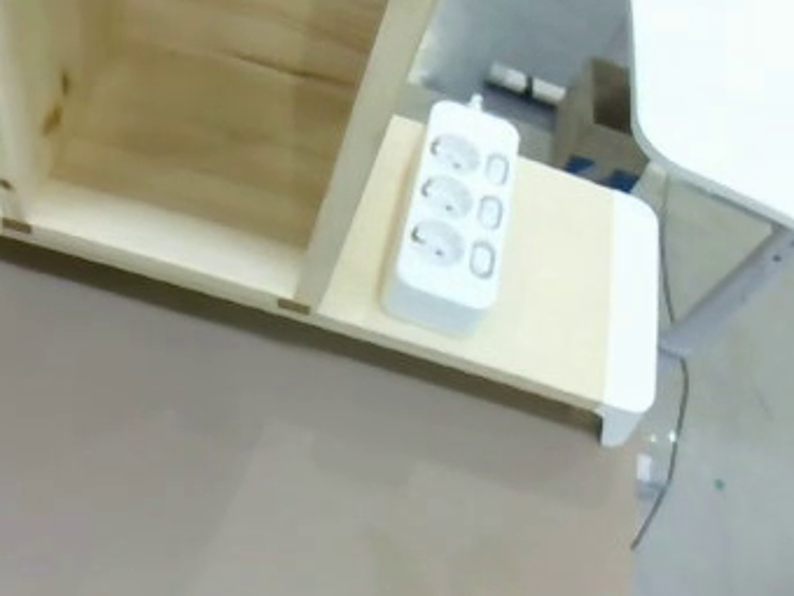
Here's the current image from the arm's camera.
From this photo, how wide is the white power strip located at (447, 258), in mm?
69

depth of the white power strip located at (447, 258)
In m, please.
0.535

